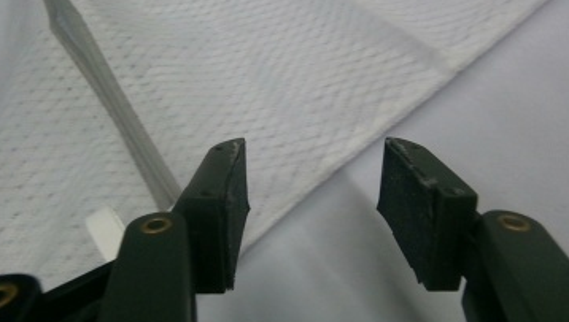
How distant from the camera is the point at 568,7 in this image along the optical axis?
150 millimetres

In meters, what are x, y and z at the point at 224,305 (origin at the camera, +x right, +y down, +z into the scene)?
(-0.020, 0.050, 0.121)

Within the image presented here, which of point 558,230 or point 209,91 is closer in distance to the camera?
point 558,230

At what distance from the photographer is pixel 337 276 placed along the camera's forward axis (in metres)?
0.118

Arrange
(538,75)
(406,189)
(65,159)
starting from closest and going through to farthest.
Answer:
(406,189) < (538,75) < (65,159)

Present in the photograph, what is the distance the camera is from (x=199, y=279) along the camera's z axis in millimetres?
77

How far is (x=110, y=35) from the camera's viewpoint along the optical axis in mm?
201

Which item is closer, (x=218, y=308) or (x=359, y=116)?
(x=218, y=308)

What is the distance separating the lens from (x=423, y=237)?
0.075 m

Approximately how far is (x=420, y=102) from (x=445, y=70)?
0.020 m

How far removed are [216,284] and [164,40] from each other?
0.158 meters

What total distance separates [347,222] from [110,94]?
136 millimetres

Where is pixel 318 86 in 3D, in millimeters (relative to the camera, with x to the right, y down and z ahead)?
(16, -34, 157)

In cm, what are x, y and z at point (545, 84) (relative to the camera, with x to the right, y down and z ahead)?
(10.6, -3.1, 13.5)

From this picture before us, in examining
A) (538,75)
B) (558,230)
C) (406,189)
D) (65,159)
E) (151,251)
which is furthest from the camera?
(65,159)

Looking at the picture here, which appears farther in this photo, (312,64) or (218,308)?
(312,64)

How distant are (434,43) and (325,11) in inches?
2.31

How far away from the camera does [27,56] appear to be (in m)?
0.195

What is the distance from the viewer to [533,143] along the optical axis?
0.125 meters

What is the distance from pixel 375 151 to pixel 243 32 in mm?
99

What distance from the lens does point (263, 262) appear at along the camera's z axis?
0.125 m

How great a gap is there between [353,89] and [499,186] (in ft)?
0.228

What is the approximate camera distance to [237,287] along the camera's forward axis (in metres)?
0.123
